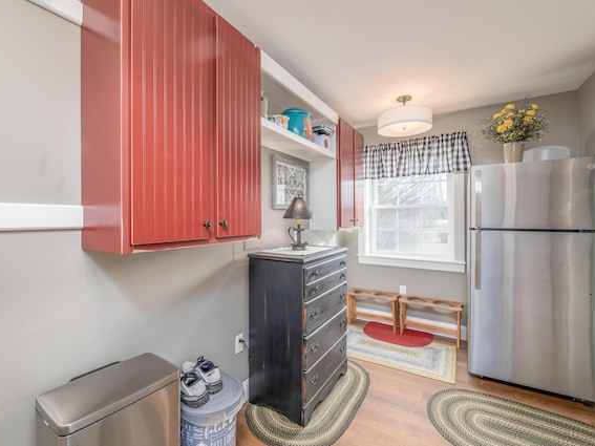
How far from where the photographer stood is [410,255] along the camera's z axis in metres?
3.50

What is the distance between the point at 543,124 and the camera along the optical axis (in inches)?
100

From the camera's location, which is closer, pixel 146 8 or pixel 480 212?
pixel 146 8

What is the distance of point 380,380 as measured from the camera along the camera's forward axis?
7.86ft

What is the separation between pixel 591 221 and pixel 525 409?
1.42 metres

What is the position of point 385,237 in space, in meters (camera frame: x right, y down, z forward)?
(1.14, 0.19, 3.67)

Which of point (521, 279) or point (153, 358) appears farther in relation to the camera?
point (521, 279)

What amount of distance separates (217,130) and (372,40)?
128 centimetres

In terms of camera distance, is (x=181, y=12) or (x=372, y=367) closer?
(x=181, y=12)

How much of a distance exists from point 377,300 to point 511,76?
105 inches

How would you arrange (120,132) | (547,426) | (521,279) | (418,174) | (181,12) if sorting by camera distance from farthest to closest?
1. (418,174)
2. (521,279)
3. (547,426)
4. (181,12)
5. (120,132)

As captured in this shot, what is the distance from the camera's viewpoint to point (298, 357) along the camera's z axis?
1.82 meters

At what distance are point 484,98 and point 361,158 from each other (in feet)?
4.19

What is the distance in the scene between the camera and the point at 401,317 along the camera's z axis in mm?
3233

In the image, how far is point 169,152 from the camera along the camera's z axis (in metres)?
1.11

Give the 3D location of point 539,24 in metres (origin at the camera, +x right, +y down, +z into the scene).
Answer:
(1.48, -1.21, 1.75)

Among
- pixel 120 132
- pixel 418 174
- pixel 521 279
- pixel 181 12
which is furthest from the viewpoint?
pixel 418 174

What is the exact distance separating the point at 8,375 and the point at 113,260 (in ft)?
1.63

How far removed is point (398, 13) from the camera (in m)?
1.63

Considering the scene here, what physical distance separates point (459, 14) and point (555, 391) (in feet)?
8.89

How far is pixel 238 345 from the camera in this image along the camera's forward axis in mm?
2013

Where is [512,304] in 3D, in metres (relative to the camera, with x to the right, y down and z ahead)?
(1.69, 0.65, 2.26)

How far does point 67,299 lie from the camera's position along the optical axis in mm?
1091
